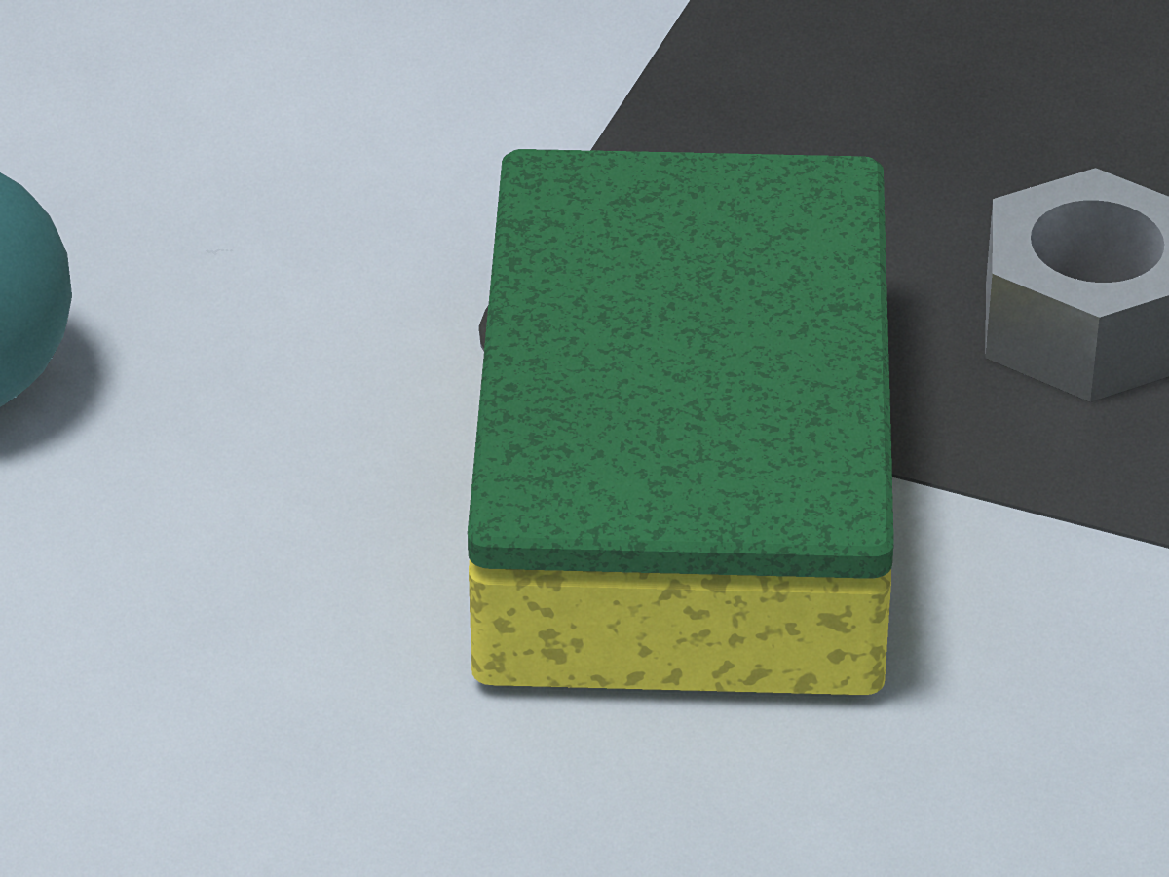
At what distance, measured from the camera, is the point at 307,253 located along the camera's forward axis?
2.058ft

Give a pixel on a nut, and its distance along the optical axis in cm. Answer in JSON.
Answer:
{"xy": [1080, 284], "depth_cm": 59.3}

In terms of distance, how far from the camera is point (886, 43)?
2.196ft

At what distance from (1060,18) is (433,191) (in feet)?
0.38

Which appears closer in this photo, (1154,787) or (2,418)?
(1154,787)

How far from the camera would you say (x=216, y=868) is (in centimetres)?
52.7

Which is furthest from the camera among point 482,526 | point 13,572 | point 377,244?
point 377,244

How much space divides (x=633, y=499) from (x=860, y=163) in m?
0.08

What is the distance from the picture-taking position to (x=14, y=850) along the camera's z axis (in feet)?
1.74

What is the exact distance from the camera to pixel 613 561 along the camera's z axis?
1.750 feet

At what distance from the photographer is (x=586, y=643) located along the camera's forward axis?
544mm

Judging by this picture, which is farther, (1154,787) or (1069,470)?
(1069,470)

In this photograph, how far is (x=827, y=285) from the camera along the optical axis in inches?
22.56

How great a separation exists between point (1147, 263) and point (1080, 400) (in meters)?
0.03

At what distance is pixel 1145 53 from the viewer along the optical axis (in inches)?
26.25

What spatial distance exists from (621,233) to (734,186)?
2.1 centimetres

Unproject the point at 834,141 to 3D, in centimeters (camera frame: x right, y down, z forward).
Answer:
(4.1, -4.9, 64.8)

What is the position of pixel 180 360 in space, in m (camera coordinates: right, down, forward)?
(-0.063, -0.012, 0.608)
